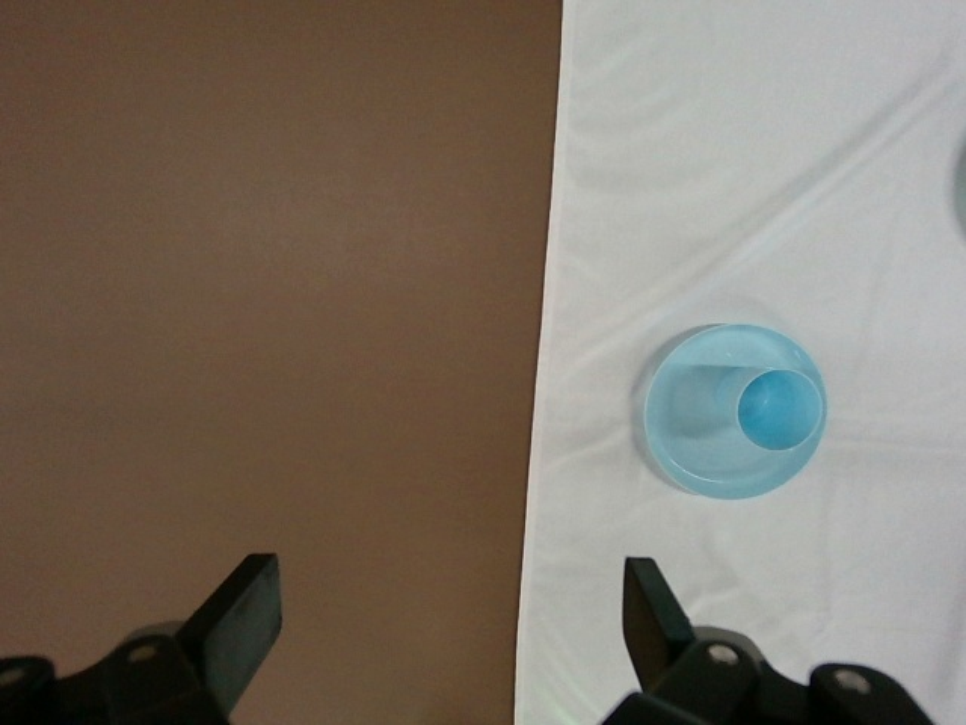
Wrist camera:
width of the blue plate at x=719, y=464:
16.6 centimeters
